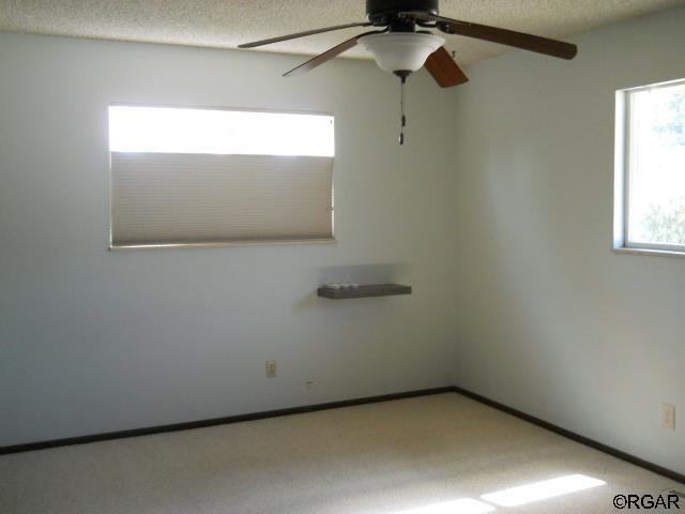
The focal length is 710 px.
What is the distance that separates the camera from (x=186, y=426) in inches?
180

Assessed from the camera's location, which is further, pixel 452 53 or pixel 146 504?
pixel 452 53

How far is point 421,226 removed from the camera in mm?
5230

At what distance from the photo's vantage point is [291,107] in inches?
187

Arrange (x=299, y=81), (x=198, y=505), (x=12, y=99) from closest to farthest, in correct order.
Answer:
(x=198, y=505) → (x=12, y=99) → (x=299, y=81)

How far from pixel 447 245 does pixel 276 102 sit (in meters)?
1.67

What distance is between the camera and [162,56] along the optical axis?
14.4 feet

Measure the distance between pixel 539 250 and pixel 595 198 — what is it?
57cm

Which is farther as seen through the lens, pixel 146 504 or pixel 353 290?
pixel 353 290

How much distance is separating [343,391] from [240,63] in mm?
2333

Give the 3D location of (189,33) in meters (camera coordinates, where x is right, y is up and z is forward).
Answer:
(-0.87, 1.27, 4.05)

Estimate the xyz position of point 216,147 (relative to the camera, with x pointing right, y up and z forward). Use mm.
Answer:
(-814, 710, 4617)

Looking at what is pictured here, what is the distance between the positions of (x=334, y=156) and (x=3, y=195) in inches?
82.4

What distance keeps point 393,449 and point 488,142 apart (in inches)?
86.3

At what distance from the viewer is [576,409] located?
14.1 ft

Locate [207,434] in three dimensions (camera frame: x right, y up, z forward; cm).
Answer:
(-85, -111, 448)

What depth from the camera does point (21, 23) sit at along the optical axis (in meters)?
3.80

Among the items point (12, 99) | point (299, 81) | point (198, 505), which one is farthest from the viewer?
point (299, 81)

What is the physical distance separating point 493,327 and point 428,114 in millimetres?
1611

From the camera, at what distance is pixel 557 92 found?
4.31 meters

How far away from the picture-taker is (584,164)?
4.13m

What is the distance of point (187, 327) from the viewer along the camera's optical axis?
456cm

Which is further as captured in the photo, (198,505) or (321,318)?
(321,318)
